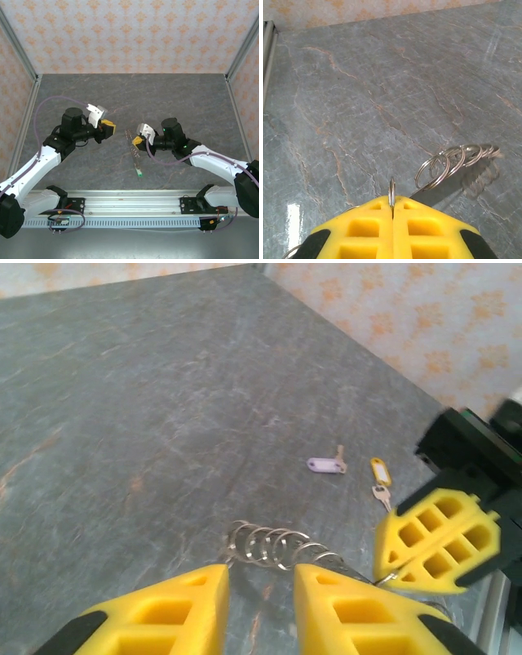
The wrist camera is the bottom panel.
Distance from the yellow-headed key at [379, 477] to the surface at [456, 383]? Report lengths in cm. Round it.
approx. 37 cm
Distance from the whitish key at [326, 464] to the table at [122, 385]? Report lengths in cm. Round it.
approx. 28 cm
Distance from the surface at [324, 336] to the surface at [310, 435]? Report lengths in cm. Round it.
approx. 30 cm
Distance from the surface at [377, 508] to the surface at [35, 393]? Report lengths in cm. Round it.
approx. 43 cm
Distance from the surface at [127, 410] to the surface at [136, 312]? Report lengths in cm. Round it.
approx. 22 cm
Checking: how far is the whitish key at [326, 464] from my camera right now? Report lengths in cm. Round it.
approx. 43 cm
